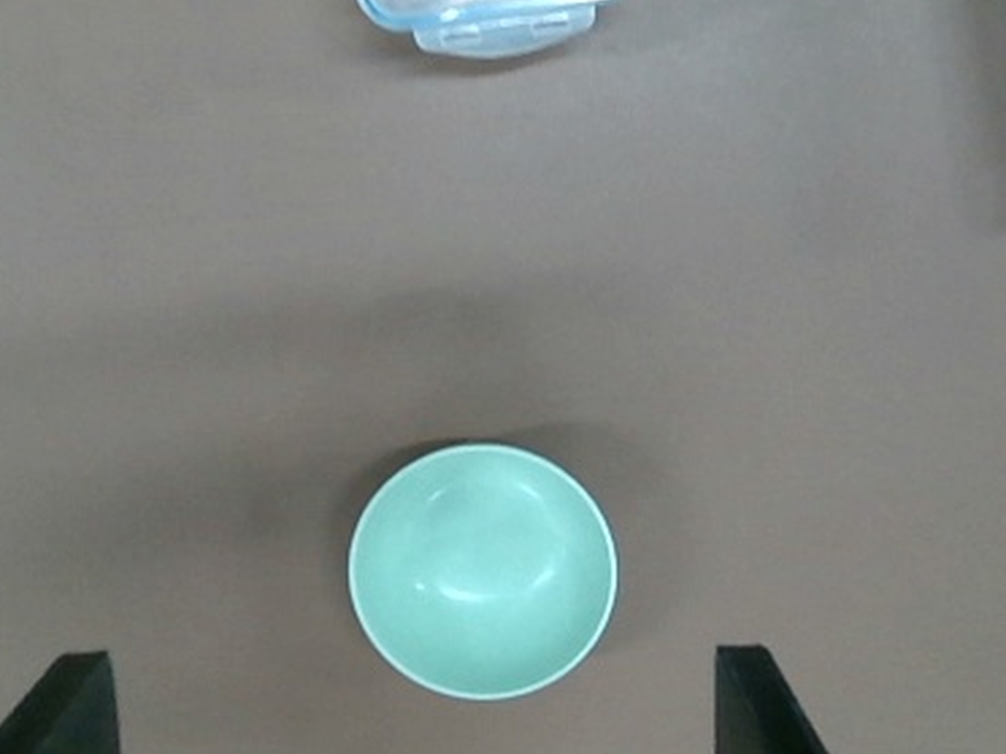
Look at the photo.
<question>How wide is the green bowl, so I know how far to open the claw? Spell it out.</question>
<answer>Fourteen centimetres</answer>
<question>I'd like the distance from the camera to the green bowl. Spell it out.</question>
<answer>Fifty-seven centimetres</answer>
